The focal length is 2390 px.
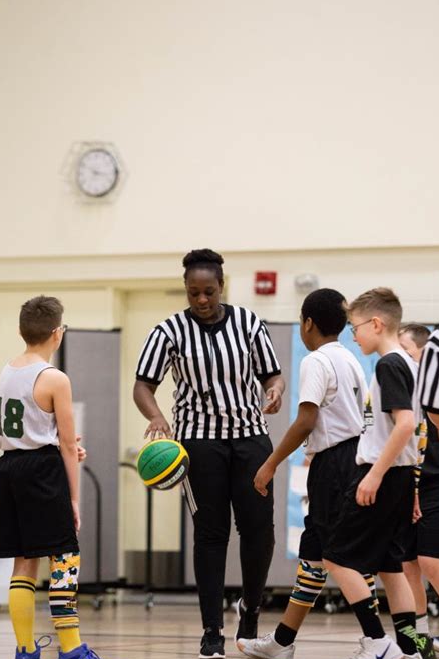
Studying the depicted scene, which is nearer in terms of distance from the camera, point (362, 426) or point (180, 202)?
point (362, 426)

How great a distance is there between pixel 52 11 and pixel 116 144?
128 cm

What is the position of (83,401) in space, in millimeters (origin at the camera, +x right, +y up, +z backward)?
(-1005, -534, -17706)

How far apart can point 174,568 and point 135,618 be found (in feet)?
10.8

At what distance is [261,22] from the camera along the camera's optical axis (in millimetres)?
18164

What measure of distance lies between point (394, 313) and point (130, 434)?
34.7 feet

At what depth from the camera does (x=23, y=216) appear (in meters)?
18.9

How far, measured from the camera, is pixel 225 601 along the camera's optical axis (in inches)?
670

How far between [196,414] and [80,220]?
28.5 ft

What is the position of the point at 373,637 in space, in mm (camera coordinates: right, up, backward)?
(530, -1060, -8245)

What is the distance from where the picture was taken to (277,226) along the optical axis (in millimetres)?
17982

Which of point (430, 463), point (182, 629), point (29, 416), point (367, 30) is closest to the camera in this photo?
point (29, 416)

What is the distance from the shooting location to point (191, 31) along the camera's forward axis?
1843cm

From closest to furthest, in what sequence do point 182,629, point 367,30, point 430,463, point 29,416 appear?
point 29,416 → point 430,463 → point 182,629 → point 367,30

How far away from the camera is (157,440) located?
31.4 ft

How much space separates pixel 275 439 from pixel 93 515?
1689 millimetres

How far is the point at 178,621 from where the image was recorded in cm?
1483

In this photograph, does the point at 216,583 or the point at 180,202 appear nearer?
the point at 216,583

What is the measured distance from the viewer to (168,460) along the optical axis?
9.39m

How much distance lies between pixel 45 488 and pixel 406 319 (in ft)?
29.4

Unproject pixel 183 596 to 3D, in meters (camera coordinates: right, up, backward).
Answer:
(-0.27, -2.03, -18.21)

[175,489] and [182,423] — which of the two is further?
[175,489]

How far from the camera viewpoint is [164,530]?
739 inches
